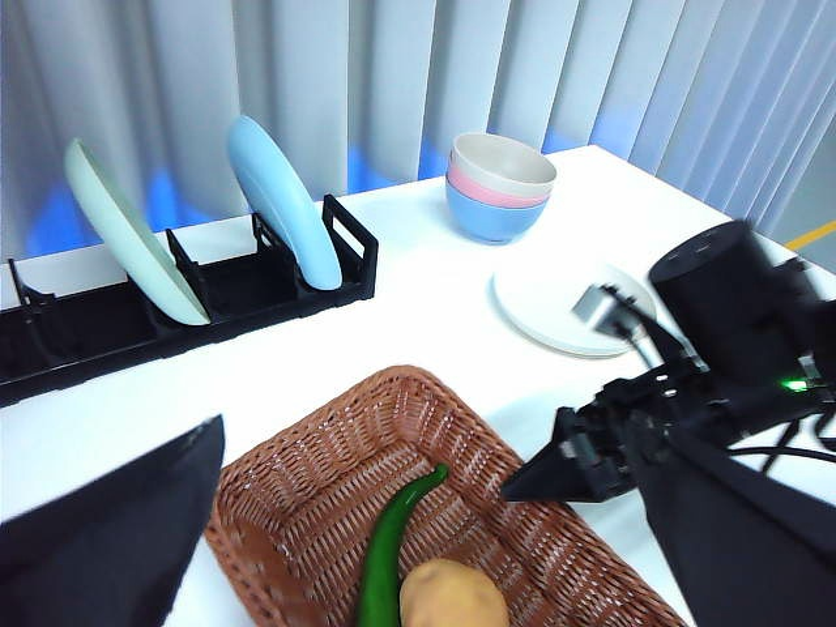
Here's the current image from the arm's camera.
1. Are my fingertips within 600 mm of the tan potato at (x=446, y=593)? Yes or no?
Yes.
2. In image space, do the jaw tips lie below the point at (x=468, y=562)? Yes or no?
No.
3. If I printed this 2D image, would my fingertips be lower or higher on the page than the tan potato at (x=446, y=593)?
Higher.
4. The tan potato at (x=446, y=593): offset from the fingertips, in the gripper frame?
Right 11 mm, then down 221 mm, then forward 171 mm.
